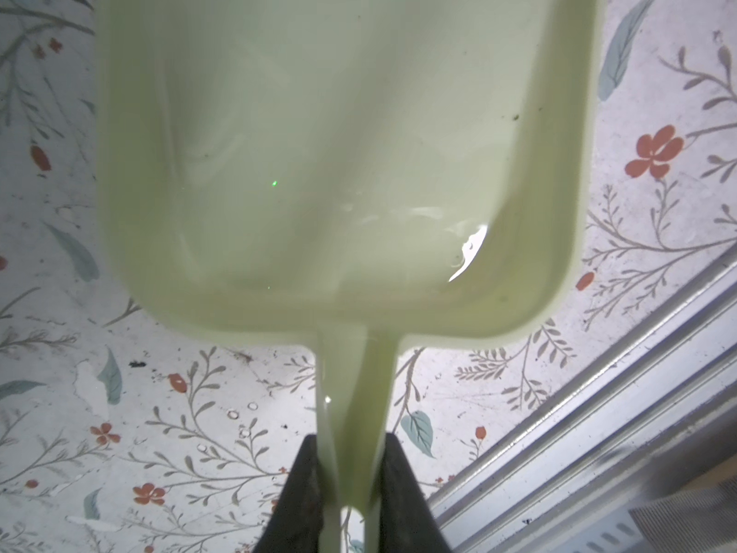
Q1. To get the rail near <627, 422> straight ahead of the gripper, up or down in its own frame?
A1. Go down.

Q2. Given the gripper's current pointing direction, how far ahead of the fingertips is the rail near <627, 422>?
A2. 51 mm ahead.

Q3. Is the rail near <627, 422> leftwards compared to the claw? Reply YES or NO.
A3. NO

